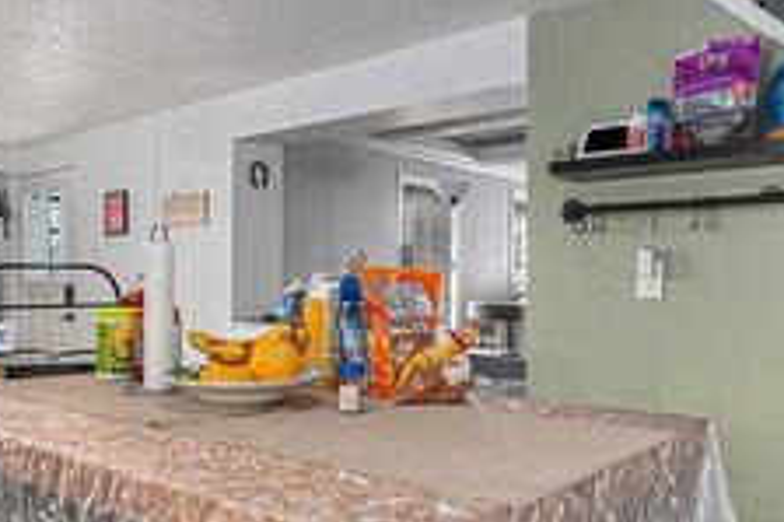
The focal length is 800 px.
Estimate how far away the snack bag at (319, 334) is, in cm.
147.9
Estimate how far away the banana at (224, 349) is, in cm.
138.3
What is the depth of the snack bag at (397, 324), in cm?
147.4
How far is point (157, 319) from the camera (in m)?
1.47
